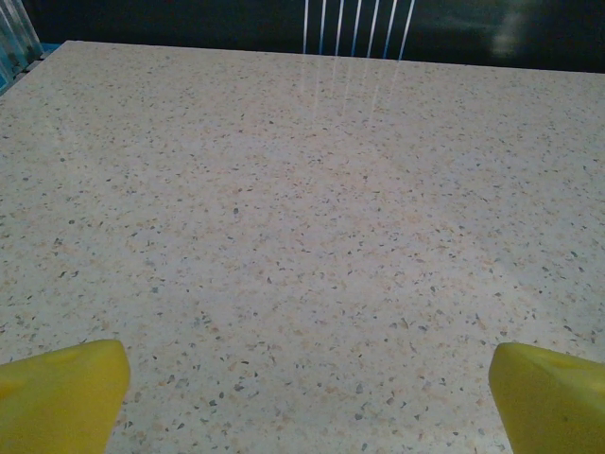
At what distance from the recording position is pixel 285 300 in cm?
19.3

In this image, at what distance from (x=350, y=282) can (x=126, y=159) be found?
0.608 ft

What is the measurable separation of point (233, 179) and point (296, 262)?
0.084 m

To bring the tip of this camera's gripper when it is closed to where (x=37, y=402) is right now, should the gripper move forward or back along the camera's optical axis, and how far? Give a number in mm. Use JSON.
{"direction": "back", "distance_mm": 29}

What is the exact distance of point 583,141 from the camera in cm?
31.1

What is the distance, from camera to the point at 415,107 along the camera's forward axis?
336 millimetres

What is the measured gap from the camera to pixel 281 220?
232 millimetres

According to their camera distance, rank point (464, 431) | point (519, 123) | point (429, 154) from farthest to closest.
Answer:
point (519, 123)
point (429, 154)
point (464, 431)

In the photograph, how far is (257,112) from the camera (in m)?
0.317

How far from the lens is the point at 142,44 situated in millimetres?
401

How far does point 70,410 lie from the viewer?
0.240ft

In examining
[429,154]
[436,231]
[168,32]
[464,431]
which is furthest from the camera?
[168,32]

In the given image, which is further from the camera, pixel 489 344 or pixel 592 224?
pixel 592 224

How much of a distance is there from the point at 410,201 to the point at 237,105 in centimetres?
17.5

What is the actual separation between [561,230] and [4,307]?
1.069ft

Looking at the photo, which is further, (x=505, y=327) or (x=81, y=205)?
(x=81, y=205)

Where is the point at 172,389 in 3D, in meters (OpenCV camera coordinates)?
(-0.057, 0.071, 0.160)

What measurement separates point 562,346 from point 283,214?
0.548 ft

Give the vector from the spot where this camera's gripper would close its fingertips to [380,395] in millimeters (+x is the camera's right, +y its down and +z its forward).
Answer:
(33, 41, 70)

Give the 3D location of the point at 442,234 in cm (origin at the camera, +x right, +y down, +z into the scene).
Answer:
(8.8, 0.5, 23.1)

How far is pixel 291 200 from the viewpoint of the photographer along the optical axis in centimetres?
24.5

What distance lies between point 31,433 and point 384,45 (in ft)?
1.474

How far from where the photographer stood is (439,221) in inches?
9.35

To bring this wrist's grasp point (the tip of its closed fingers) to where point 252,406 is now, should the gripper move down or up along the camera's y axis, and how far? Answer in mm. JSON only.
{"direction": "down", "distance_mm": 43}

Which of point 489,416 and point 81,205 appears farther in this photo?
point 81,205

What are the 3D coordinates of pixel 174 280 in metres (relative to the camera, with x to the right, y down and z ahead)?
(-0.069, 0.029, 0.198)

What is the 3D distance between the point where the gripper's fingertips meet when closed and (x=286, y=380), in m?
0.081
